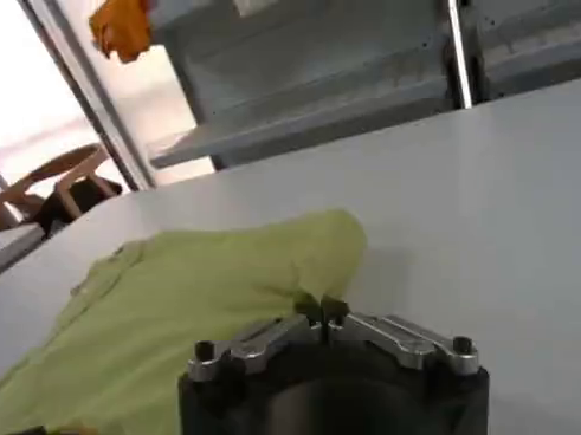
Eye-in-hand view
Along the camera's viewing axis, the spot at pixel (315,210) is 0.38 metres out.
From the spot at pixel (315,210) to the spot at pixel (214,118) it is 1.18 metres.
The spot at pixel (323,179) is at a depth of 0.44 metres.
